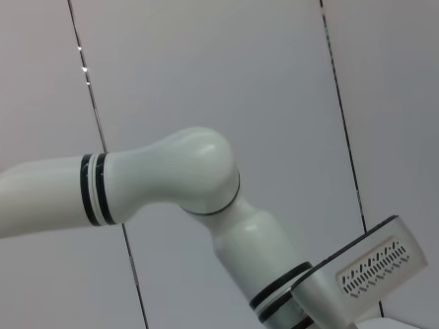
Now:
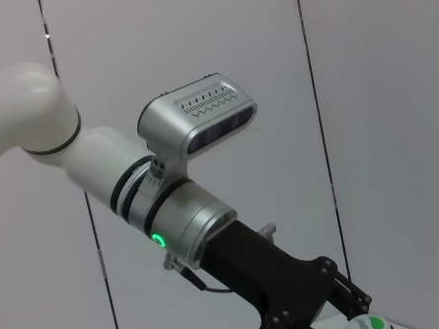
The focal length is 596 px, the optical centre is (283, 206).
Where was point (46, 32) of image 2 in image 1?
[79, 45]
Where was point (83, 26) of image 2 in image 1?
[114, 39]
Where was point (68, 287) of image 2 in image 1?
[101, 294]
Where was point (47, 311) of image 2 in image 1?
[82, 317]
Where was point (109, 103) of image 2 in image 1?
[140, 113]
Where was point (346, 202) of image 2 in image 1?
[372, 207]
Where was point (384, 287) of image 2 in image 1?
[412, 291]
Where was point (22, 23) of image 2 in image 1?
[55, 37]
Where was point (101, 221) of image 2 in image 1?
[132, 229]
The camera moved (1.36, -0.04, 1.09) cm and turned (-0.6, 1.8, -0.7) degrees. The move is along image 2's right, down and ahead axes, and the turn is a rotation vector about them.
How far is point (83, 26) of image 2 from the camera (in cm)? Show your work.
Same point in image 1: (114, 39)
Lens distortion: small
With the camera's turn undone = (114, 39) rotated by (0.6, -1.8, 0.7) degrees = (95, 28)
Parallax in x = 95 − 83 = 12 px
Pixels from centre = 95 − 283 = -188 px
Depth = (focal length × move right − pixels from centre × move ahead) / parallax = (596 × 1.36 − (-188) × 1.09) / 12 = (810.56 − (-204.92)) / 12 = 1015.48 / 12 = 84.6 cm
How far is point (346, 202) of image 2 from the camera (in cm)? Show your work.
Same point in image 1: (372, 207)
Lens distortion: small
With the camera's turn undone = (372, 207) rotated by (0.6, -1.8, 0.7) degrees = (353, 202)
Parallax in x = 353 − 346 = 7 px, too small to triangulate
Depth ≈ 99.7 cm
